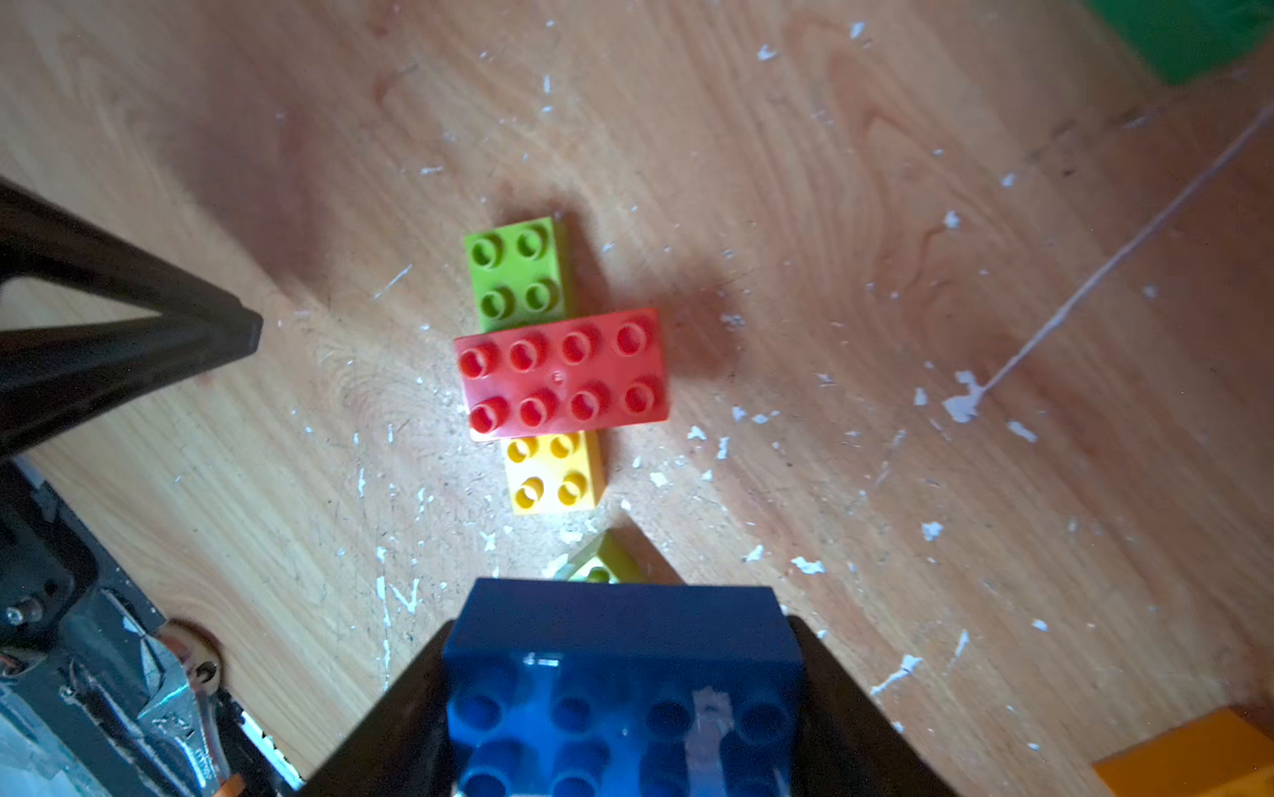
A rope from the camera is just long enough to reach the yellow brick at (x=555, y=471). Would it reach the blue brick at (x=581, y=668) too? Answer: Yes
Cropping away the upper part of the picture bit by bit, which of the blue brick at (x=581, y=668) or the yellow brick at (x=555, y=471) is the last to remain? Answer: The blue brick
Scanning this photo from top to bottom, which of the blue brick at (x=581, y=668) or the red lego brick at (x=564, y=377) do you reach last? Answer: The blue brick
